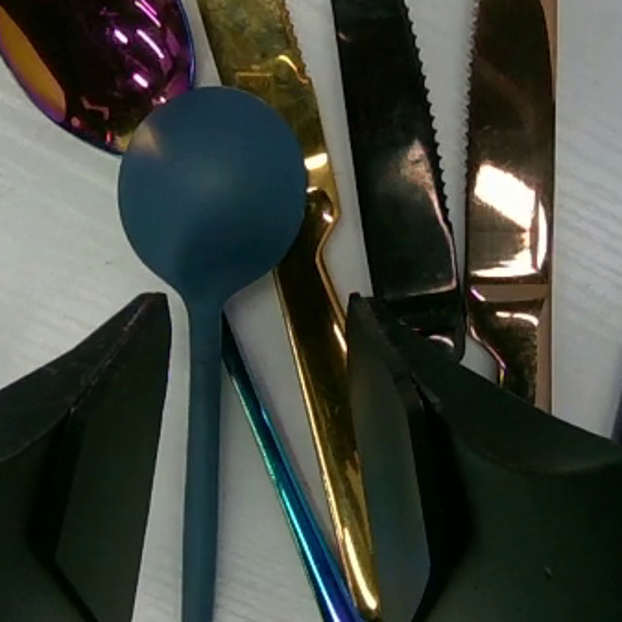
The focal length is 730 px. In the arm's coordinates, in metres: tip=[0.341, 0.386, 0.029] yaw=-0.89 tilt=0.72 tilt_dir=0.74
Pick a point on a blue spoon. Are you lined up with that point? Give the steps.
Blue spoon: pixel (213, 174)
Where the gripper would land, going straight down: (259, 287)
Offset right in the picture ≈ -0.007 m
Offset up in the picture ≈ 0.028 m
Picture right, in the arm's axes = (cos(yaw), sin(yaw)) = (cos(-0.89), sin(-0.89)) = (0.629, -0.777)
Picture up, in the arm's axes = (-sin(yaw), cos(yaw)) = (0.777, 0.629)
Move = offset right · picture right + offset up · picture up = -0.007 · (0.629, -0.777) + 0.028 · (0.777, 0.629) = (0.017, 0.023) m
New position = tip + move = (0.341, 0.386) + (0.017, 0.023) = (0.358, 0.409) m
Length of the move = √(0.017² + 0.023²) = 0.029 m
Lined up (within 0.02 m)? 0.029 ≥ 0.02, so no
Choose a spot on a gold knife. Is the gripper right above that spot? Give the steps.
Gold knife: pixel (512, 69)
Where the gripper would land, going straight down: (259, 287)
Offset right in the picture ≈ 0.056 m
Offset up in the picture ≈ 0.049 m
Picture right, in the arm's axes = (cos(yaw), sin(yaw)) = (cos(-0.89), sin(-0.89)) = (0.629, -0.777)
Picture up, in the arm's axes = (-sin(yaw), cos(yaw)) = (0.777, 0.629)
Move = offset right · picture right + offset up · picture up = 0.056 · (0.629, -0.777) + 0.049 · (0.777, 0.629) = (0.073, -0.013) m
New position = tip + move = (0.341, 0.386) + (0.073, -0.013) = (0.414, 0.373) m
Length of the move = √(0.073² + (-0.013)²) = 0.074 m
Lined up (within 0.02 m)? 0.074 ≥ 0.02, so no
